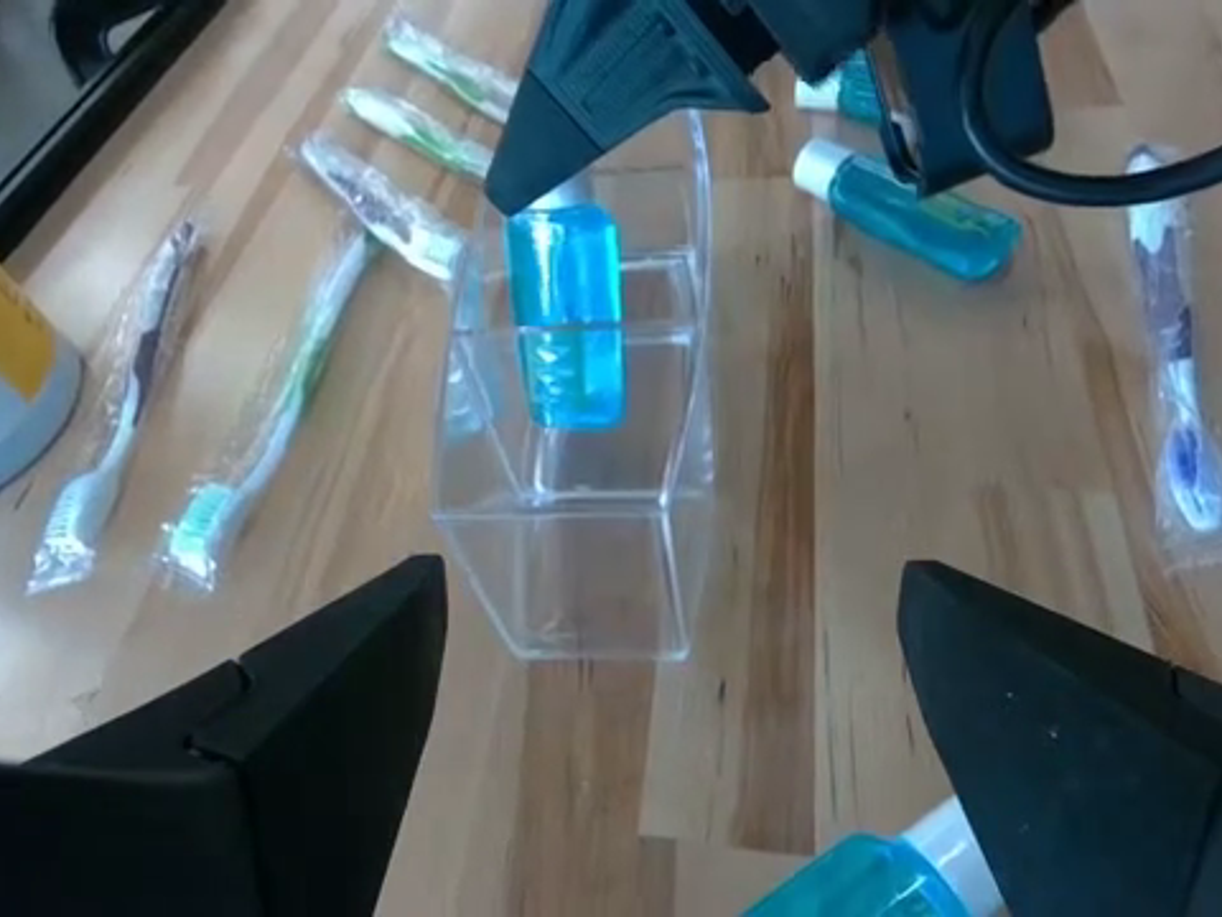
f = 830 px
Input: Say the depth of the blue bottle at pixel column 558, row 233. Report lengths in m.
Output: 0.240 m.
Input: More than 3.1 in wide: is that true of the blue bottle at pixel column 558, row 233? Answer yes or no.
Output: No.
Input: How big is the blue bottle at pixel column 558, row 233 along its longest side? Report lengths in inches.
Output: 2.9 in.
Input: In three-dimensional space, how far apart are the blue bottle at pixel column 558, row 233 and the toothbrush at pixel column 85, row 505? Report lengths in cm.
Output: 20.8 cm.
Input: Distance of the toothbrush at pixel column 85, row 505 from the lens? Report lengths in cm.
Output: 30.5 cm.
